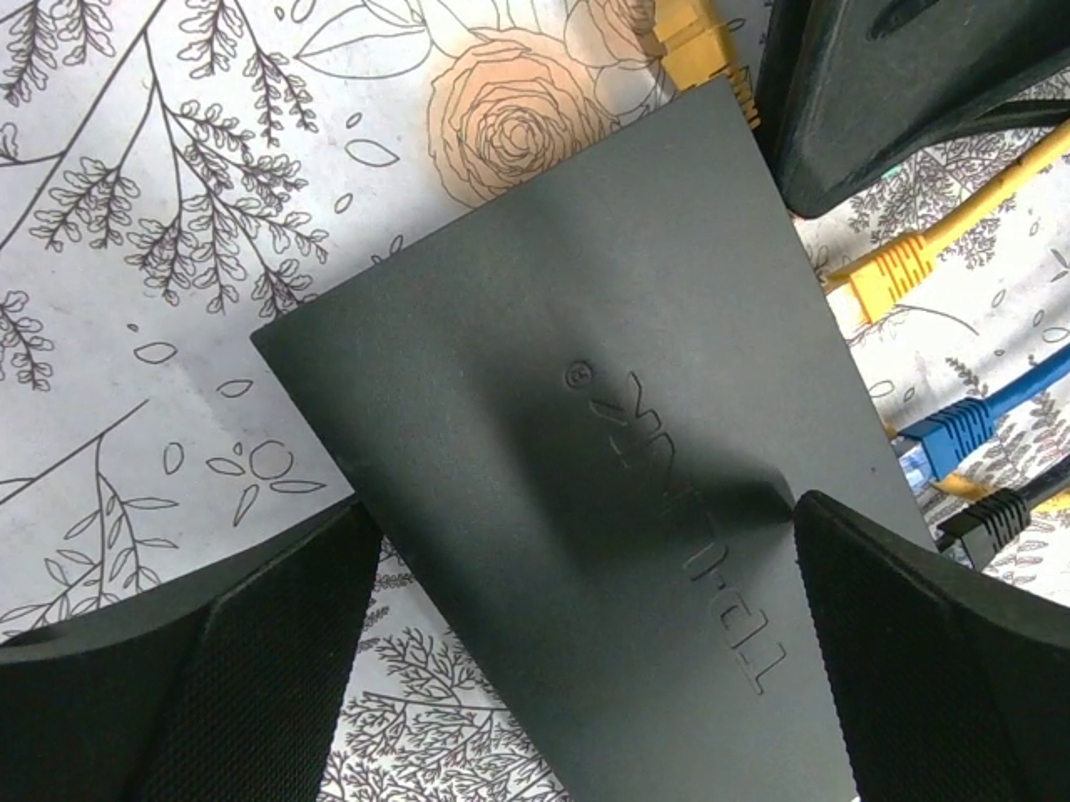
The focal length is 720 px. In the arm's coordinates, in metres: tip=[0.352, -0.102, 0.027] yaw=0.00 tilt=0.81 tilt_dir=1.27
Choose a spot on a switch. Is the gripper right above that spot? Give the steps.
Switch: pixel (592, 435)
Spot straight below the gripper: (591, 499)
Gap right in the image ≈ -0.003 m
Gap up in the image ≈ 0.015 m
Image right, in the arm's axes = (cos(yaw), sin(yaw)) = (cos(0.00), sin(0.00)) = (1.000, 0.000)
Image up, in the arm's axes = (-sin(yaw), cos(yaw)) = (0.000, 1.000)
Move = gap right * image right + gap up * image up = -0.003 * (1.000, 0.000) + 0.015 * (0.000, 1.000) = (-0.003, 0.015) m
New position = tip + move = (0.352, -0.102) + (-0.003, 0.015) = (0.349, -0.087) m
Length of the move = sqrt((-0.003)^2 + 0.015^2) = 0.015 m
Lined up (within 0.02 m)? 0.015 < 0.02, so yes
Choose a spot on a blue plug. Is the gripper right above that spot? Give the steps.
Blue plug: pixel (943, 438)
Spot straight below the gripper: (591, 499)
Gap right in the image ≈ 0.089 m
Gap up in the image ≈ 0.009 m
Image right, in the arm's axes = (cos(yaw), sin(yaw)) = (cos(0.00), sin(0.00)) = (1.000, 0.000)
Image up, in the arm's axes = (-sin(yaw), cos(yaw)) = (0.000, 1.000)
Move = gap right * image right + gap up * image up = 0.089 * (1.000, 0.000) + 0.009 * (0.000, 1.000) = (0.089, 0.009) m
New position = tip + move = (0.352, -0.102) + (0.089, 0.009) = (0.441, -0.093) m
Length of the move = sqrt(0.089^2 + 0.009^2) = 0.089 m
Lined up (within 0.02 m)? 0.089 >= 0.02, so no
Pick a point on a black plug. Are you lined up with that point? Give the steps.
Black plug: pixel (985, 522)
Spot straight below the gripper: (591, 499)
Gap right in the image ≈ 0.104 m
Gap up in the image ≈ -0.013 m
Image right, in the arm's axes = (cos(yaw), sin(yaw)) = (cos(0.00), sin(0.00)) = (1.000, 0.000)
Image up, in the arm's axes = (-sin(yaw), cos(yaw)) = (0.000, 1.000)
Move = gap right * image right + gap up * image up = 0.104 * (1.000, 0.000) + (-0.013) * (0.000, 1.000) = (0.104, -0.013) m
New position = tip + move = (0.352, -0.102) + (0.104, -0.013) = (0.456, -0.115) m
Length of the move = sqrt(0.104^2 + (-0.013)^2) = 0.105 m
Lined up (within 0.02 m)? 0.105 >= 0.02, so no
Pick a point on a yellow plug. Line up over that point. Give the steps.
Yellow plug: pixel (890, 276)
Spot straight below the gripper: (591, 499)
Gap right in the image ≈ 0.070 m
Gap up in the image ≈ 0.047 m
Image right, in the arm's axes = (cos(yaw), sin(yaw)) = (cos(0.00), sin(0.00)) = (1.000, 0.000)
Image up, in the arm's axes = (-sin(yaw), cos(yaw)) = (0.000, 1.000)
Move = gap right * image right + gap up * image up = 0.070 * (1.000, 0.000) + 0.047 * (0.000, 1.000) = (0.070, 0.047) m
New position = tip + move = (0.352, -0.102) + (0.070, 0.047) = (0.422, -0.055) m
Length of the move = sqrt(0.070^2 + 0.047^2) = 0.084 m
Lined up before the move (within 0.02 m)? 0.084 >= 0.02, so no
